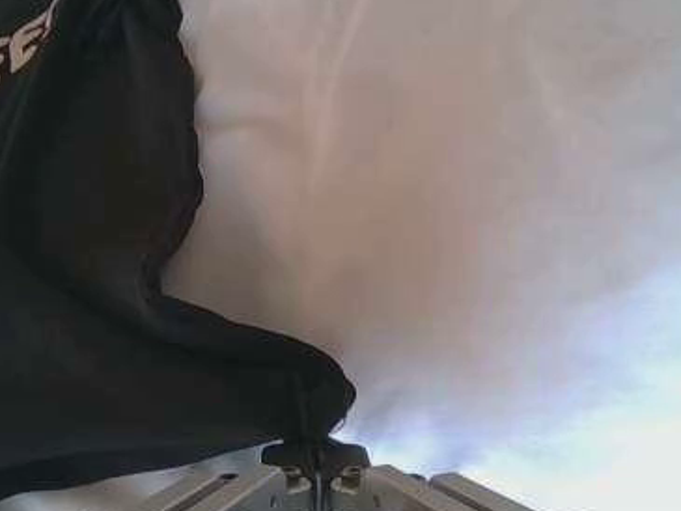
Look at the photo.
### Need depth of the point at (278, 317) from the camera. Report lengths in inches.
10.1

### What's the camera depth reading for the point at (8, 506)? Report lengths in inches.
10.7

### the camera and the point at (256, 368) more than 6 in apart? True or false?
True

